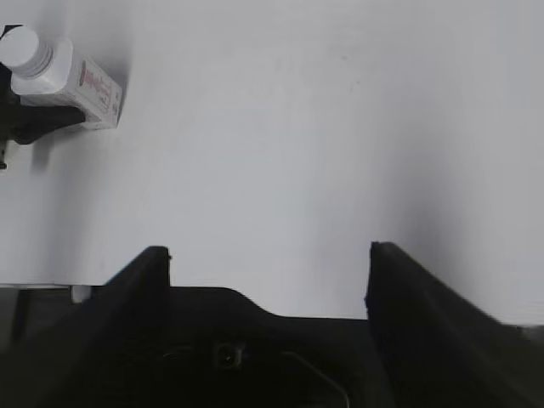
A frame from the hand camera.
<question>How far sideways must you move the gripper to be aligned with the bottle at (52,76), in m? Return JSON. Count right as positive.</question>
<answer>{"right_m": -0.183}</answer>
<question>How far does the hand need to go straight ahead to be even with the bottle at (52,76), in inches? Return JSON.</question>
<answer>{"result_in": 10.9}</answer>
